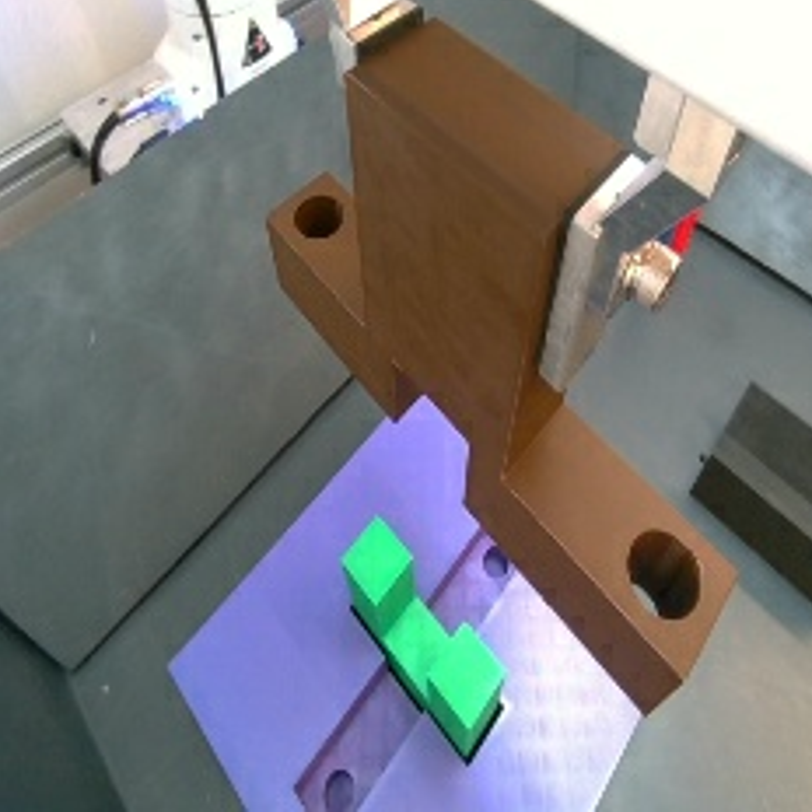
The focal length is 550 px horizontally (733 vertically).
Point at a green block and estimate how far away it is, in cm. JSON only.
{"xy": [467, 680], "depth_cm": 28.6}
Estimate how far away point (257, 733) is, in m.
0.32
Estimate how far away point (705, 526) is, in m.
0.44
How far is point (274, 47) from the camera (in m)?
0.58
